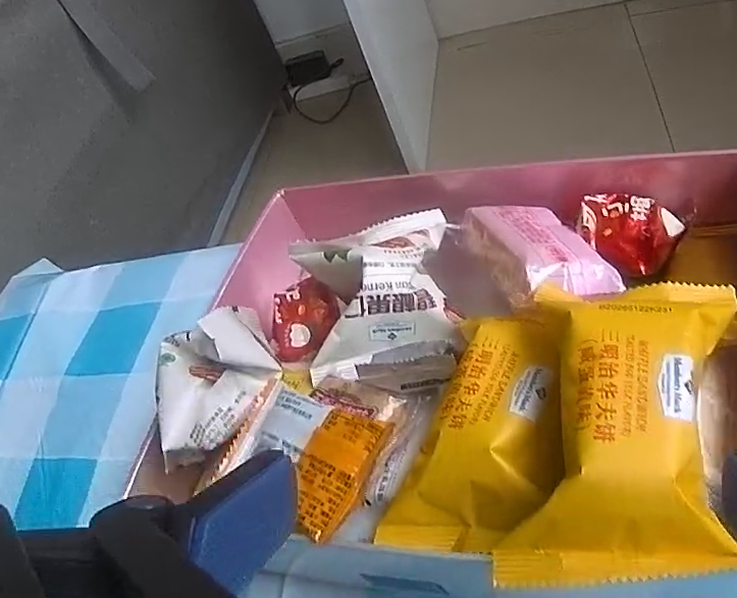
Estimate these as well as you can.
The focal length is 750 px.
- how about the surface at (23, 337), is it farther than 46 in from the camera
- No.
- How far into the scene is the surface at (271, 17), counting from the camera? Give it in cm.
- 121.8 cm.
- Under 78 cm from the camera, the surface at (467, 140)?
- No.
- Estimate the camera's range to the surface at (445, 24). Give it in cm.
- 123.8 cm.
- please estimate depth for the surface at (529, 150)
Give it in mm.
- 972 mm.
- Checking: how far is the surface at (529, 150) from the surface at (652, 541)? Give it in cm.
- 82.7 cm.
